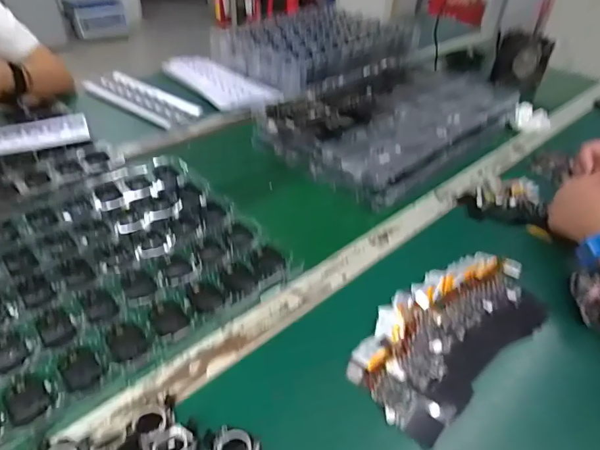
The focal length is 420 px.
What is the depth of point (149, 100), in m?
0.89
